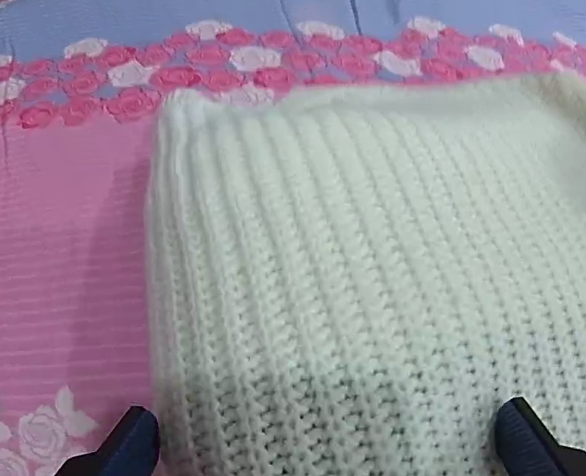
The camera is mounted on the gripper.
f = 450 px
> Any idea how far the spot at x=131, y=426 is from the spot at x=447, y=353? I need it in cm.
8.4 cm
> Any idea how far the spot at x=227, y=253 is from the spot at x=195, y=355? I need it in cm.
3.1 cm
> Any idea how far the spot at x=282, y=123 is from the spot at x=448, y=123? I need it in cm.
6.9 cm
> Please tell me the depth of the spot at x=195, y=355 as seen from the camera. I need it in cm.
11.8 cm
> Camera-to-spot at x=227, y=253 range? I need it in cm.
13.2 cm
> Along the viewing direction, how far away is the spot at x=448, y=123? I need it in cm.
17.7 cm
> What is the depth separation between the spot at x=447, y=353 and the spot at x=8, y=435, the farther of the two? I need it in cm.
2.9 cm
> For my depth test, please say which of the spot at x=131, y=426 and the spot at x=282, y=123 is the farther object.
The spot at x=282, y=123
